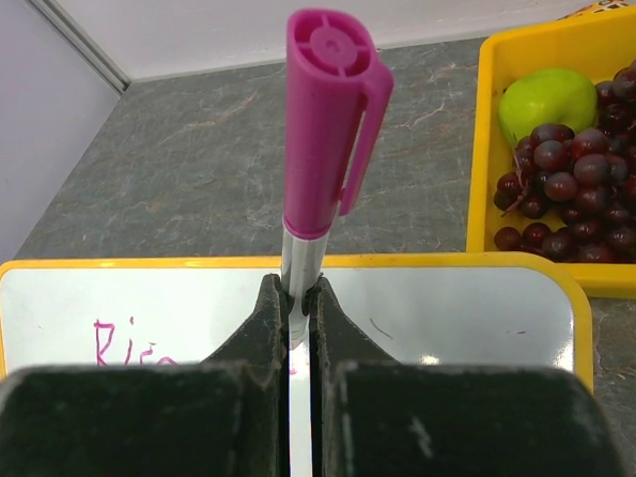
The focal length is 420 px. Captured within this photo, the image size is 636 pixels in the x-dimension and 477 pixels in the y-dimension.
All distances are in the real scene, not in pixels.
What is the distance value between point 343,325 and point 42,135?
0.830 meters

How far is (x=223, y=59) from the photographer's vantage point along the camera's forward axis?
2.267ft

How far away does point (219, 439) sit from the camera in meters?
0.033

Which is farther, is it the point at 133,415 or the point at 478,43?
the point at 478,43

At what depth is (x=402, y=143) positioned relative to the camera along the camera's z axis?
0.448 m

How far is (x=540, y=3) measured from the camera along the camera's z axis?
1.517ft

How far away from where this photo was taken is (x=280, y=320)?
0.102 m

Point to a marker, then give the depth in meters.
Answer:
[329, 129], 0.059 meters

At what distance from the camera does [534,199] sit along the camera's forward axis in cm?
31.6

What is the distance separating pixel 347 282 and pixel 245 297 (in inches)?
2.17

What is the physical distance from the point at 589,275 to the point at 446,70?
31.0 cm

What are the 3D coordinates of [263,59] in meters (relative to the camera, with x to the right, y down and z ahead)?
(-0.086, -0.282, 0.654)

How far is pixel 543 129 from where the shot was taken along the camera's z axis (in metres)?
0.306

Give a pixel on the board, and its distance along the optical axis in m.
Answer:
[448, 312], 0.176 m

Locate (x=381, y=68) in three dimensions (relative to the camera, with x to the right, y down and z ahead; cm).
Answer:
(0.8, -2.2, 5.5)

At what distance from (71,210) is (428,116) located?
0.556m

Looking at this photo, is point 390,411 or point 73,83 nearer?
point 390,411

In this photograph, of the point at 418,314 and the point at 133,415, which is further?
the point at 418,314

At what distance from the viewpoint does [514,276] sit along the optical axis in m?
0.166
